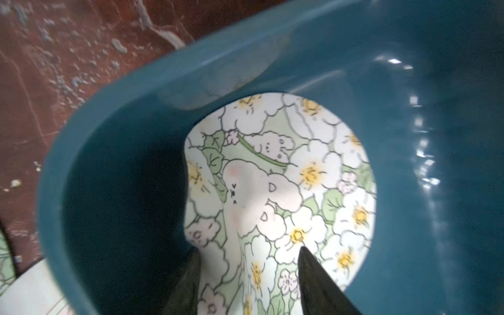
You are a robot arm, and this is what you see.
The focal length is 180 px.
**Question:** Should you shift left or right to be lined up with the flowered coaster at (x=299, y=168)?
**Answer:** Right

**Question:** Would moving the gripper 4 centimetres in its pointing direction leave it still before the flowered coaster at (x=299, y=168)? (yes/no)
**Answer:** Yes

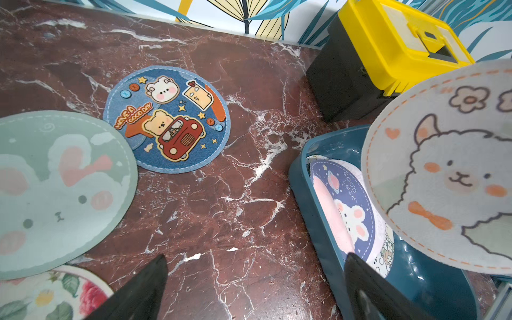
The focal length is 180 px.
**Question:** Should you shift left or right to be lined up with the denim-blue coaster at (x=166, y=119)?
**Answer:** Left

**Question:** Would moving the gripper 20 centimetres in its pointing direction leave it still before the mint coaster at (x=60, y=191)? (yes/no)
**Answer:** No

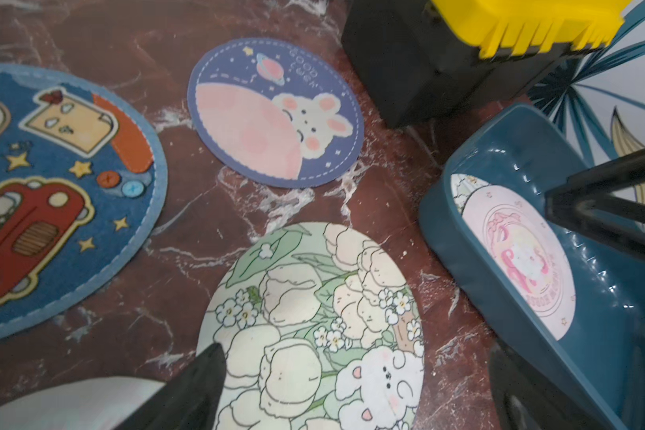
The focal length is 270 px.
**Question:** Should you shift left or right to be lined up with the blue car coaster at (x=60, y=195)?
**Answer:** Left

**Question:** Would moving the gripper 20 centimetres in its pointing direction leave it still before the blue car coaster at (x=60, y=195)? (yes/no)
**Answer:** No

